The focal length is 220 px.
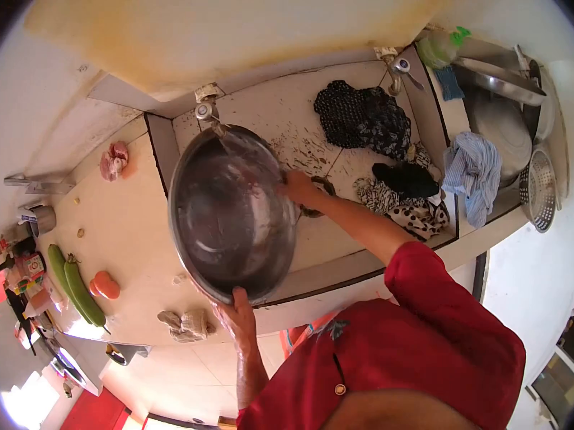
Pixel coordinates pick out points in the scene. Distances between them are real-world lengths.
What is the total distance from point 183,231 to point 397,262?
377 mm

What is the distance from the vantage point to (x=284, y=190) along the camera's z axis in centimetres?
50.8

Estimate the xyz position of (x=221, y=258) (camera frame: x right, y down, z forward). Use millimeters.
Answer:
(-140, 93, 450)

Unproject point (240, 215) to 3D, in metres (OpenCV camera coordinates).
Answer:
(-0.110, 0.002, 0.514)

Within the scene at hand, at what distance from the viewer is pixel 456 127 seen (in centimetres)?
39.7

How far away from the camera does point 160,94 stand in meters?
0.274

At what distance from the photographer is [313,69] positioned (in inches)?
19.28

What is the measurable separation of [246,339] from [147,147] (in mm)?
450

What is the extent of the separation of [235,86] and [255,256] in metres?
0.442

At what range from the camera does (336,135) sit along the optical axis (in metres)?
0.521

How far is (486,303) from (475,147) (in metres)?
1.722

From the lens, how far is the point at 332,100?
474 mm

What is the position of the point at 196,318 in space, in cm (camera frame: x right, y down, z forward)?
(-23.3, 26.5, 48.5)

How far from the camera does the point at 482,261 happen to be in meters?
1.196

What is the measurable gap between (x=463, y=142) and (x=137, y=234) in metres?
0.804

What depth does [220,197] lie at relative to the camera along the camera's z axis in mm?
491

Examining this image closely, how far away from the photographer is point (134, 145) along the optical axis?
0.414 metres
